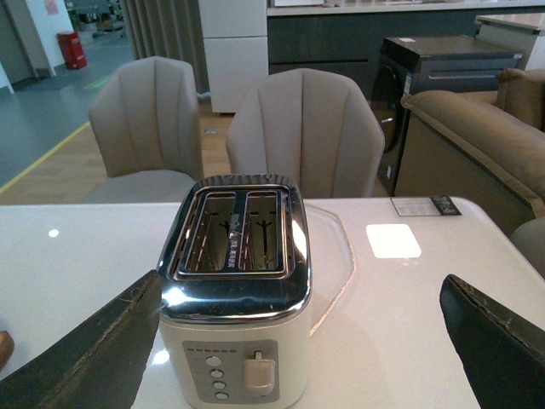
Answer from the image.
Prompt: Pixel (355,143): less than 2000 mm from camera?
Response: yes

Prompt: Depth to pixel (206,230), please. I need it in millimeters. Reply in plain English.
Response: I'd say 406 mm.

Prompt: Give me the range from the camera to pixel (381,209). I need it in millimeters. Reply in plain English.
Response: The depth is 736 mm.

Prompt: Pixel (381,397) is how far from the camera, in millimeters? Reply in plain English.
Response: Depth: 405 mm.

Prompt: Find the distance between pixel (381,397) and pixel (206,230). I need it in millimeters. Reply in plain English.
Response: 292 mm

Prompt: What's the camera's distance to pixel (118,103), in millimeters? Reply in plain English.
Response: Estimated at 1377 mm.

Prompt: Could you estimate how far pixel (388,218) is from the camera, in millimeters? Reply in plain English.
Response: Around 706 mm.

